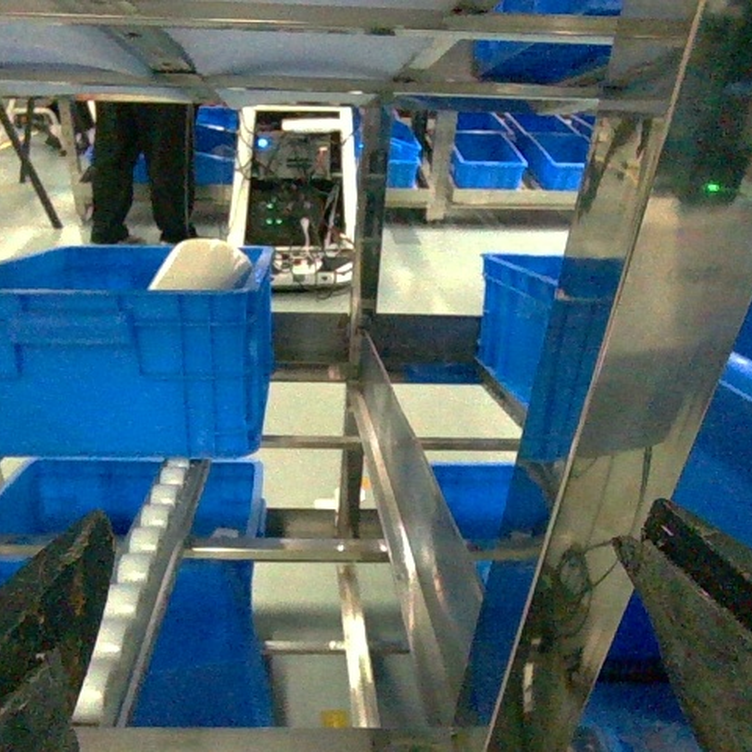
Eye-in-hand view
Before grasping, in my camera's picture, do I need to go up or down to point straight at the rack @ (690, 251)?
up
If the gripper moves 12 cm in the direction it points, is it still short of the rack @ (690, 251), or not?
no
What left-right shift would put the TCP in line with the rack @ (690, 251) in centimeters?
right 8.5 cm
